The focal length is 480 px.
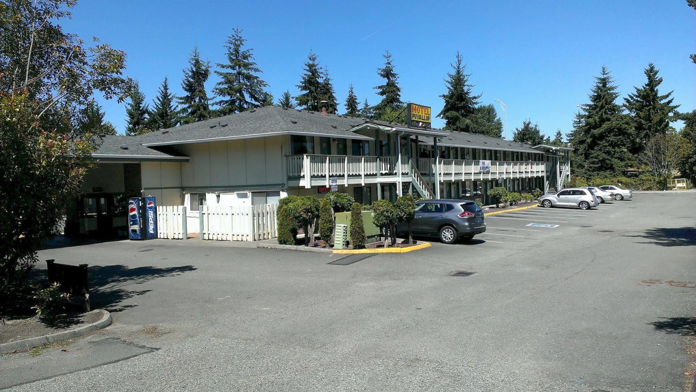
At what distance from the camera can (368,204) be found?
2880 centimetres

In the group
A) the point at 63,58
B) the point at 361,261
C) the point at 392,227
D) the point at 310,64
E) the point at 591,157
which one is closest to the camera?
the point at 63,58

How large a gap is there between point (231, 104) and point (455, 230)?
128ft

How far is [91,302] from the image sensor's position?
9578 millimetres

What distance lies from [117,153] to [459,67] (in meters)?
58.6

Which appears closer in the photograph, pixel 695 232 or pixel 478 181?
pixel 695 232

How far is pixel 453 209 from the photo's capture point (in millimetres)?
18078

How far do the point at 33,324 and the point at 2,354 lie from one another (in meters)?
1.15

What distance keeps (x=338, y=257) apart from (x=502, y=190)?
27424 mm

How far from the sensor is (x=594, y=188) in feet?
146

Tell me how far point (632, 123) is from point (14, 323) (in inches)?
3181

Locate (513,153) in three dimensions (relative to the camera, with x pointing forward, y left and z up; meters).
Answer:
(52.22, -17.90, 4.64)

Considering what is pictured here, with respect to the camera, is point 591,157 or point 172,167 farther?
point 591,157

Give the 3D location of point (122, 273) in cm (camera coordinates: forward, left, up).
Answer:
(1282, 597, -205)

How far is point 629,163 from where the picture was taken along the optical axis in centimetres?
6931

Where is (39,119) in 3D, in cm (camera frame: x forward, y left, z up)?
(903, 576, 142)

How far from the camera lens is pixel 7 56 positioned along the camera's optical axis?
378 inches

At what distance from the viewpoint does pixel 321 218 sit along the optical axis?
1670cm

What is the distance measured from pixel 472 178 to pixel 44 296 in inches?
1335

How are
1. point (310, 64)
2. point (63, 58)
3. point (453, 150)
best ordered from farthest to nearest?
point (310, 64), point (453, 150), point (63, 58)

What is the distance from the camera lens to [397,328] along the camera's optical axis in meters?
7.38

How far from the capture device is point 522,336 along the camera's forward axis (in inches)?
268

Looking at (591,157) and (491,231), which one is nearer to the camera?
(491,231)
